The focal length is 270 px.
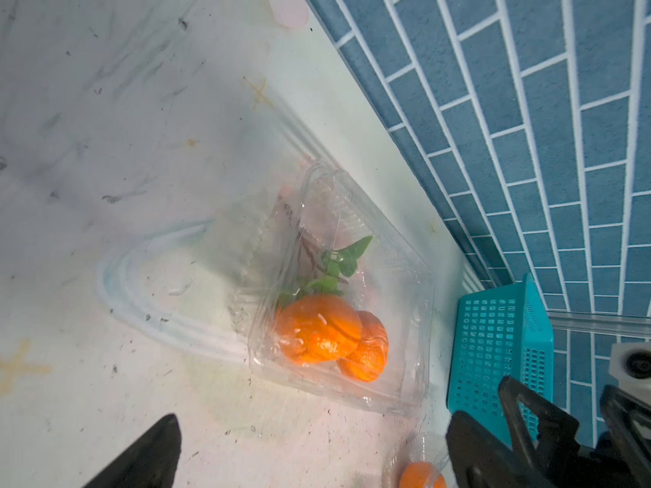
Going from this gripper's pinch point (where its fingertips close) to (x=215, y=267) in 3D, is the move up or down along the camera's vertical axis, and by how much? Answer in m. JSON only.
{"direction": "up", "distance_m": 0.040}

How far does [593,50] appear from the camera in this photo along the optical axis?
274mm

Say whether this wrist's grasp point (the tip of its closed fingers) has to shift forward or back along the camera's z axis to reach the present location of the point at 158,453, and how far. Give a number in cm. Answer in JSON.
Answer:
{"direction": "back", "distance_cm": 1.9}

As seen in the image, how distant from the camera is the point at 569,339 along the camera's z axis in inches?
27.01

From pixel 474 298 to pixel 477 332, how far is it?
0.058 meters

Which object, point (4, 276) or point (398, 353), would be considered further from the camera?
point (398, 353)

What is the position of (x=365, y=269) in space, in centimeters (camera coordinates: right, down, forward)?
(4.5, 3.0, 31.6)

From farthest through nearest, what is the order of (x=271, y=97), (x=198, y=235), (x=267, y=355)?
(x=271, y=97) → (x=267, y=355) → (x=198, y=235)

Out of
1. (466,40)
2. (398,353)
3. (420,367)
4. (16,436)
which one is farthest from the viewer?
(420,367)

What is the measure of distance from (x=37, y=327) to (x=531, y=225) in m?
0.605

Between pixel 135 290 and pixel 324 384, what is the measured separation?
0.179 meters

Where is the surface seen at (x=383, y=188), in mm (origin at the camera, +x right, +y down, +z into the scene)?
(71, -63, 352)

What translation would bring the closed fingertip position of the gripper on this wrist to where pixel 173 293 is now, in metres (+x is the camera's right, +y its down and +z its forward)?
(-0.092, -0.027, 0.074)

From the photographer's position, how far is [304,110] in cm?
26.1

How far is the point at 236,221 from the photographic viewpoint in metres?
0.201

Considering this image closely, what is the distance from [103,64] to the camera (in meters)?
0.152

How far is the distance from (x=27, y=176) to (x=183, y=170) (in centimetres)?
7.2

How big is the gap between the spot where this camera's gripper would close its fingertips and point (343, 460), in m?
0.231

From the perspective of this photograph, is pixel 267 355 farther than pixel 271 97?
No

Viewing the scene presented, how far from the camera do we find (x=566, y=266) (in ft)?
1.784

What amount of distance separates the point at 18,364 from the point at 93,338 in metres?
0.028

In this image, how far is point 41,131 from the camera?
13.1cm

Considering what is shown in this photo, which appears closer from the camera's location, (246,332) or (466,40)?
(246,332)

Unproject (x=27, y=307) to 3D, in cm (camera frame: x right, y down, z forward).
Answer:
(-14.0, 2.8, 12.1)

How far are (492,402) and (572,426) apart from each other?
239 mm

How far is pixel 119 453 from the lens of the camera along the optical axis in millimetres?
138

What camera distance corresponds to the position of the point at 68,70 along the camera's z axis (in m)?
0.141
